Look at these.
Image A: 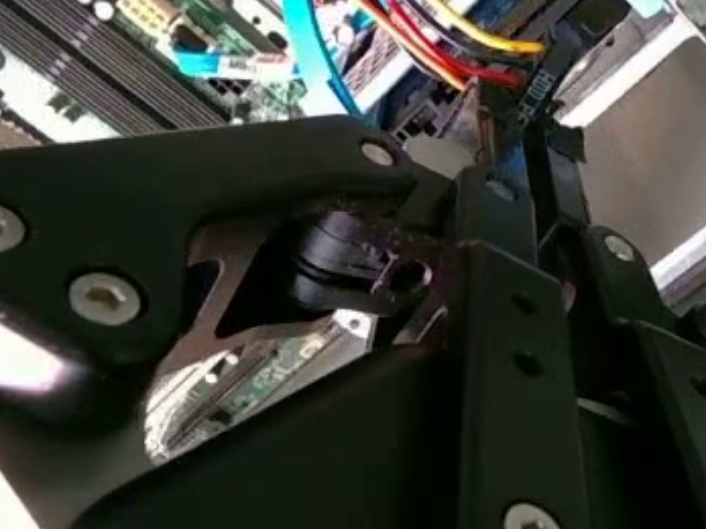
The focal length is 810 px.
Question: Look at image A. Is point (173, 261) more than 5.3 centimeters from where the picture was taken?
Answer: Yes.

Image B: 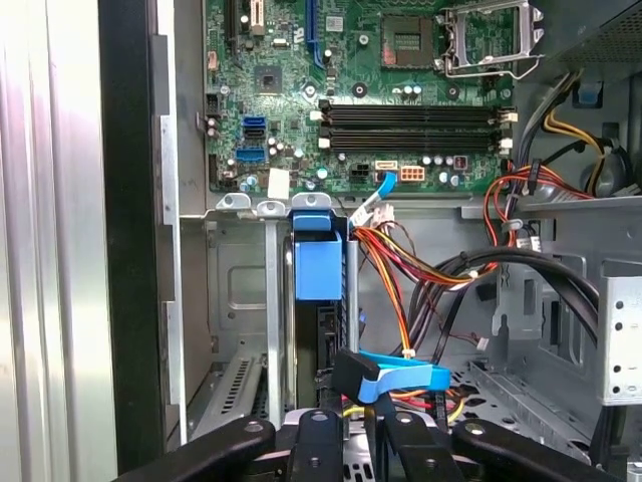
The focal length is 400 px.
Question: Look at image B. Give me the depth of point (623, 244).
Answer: About 21.3 centimeters.

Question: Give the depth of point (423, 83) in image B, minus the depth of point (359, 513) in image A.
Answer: 24.7 centimeters.

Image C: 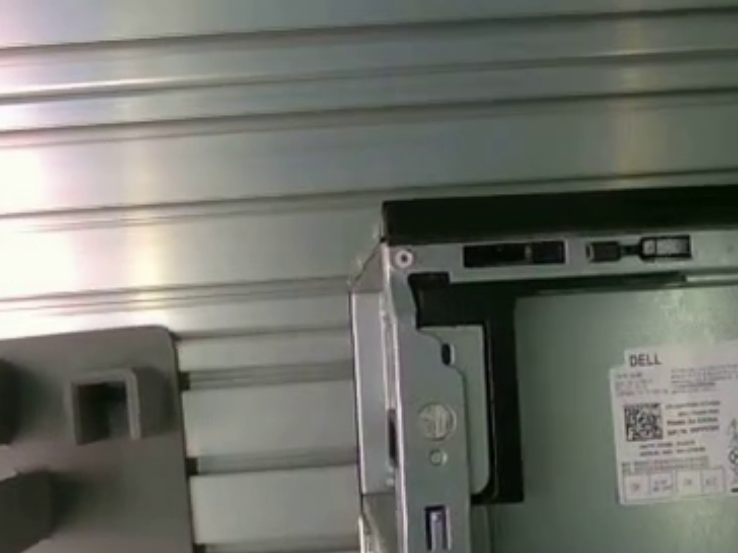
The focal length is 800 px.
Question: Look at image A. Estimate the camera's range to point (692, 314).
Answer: About 11.5 centimeters.

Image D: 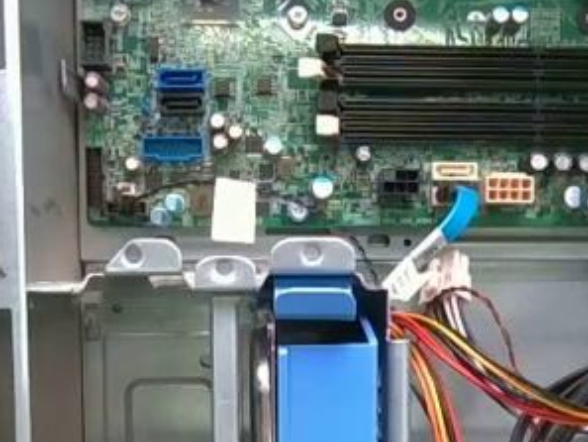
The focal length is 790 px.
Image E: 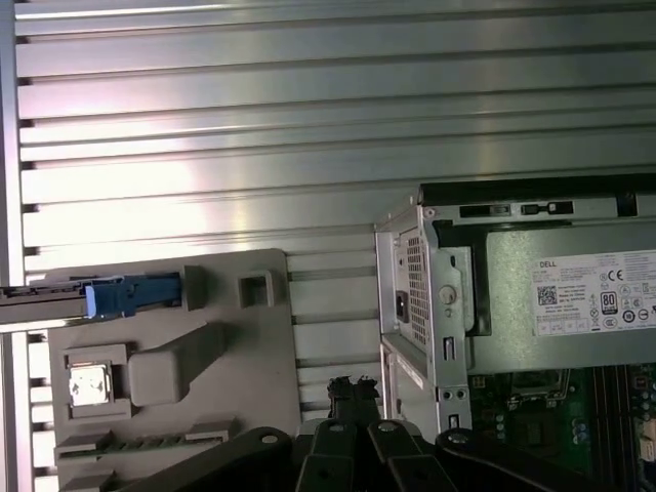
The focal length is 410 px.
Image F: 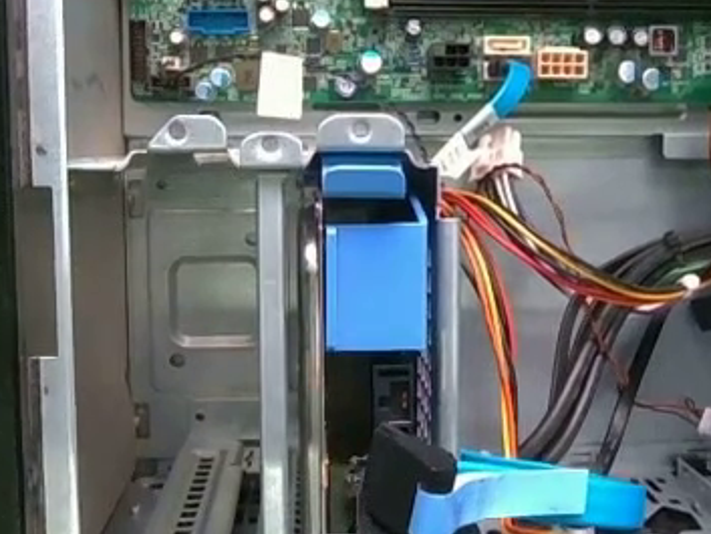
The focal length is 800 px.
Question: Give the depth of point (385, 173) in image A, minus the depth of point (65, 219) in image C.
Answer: -25.7 centimeters.

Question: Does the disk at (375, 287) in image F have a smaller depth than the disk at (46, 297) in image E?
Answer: Yes.

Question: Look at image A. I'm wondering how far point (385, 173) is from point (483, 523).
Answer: About 5.7 centimeters.

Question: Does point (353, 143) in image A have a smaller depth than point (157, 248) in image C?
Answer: Yes.

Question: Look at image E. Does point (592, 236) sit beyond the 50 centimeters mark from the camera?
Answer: No.

